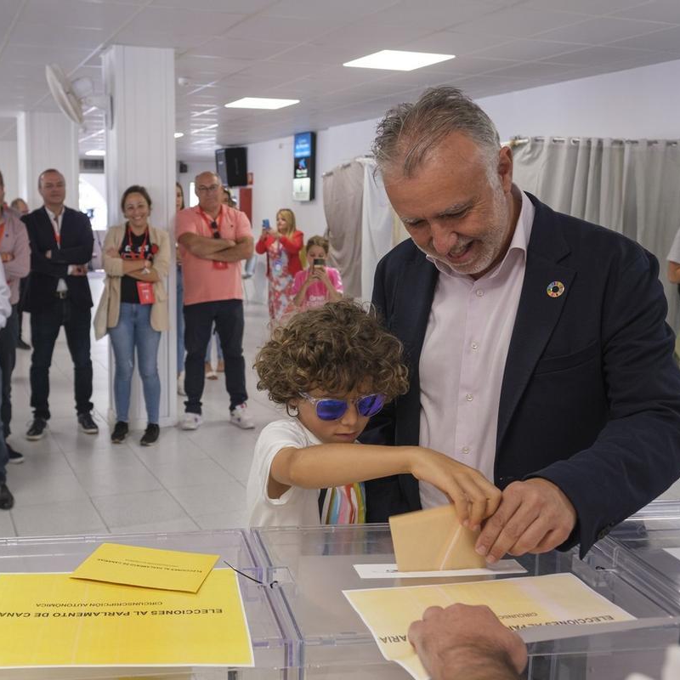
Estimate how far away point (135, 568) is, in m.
1.12
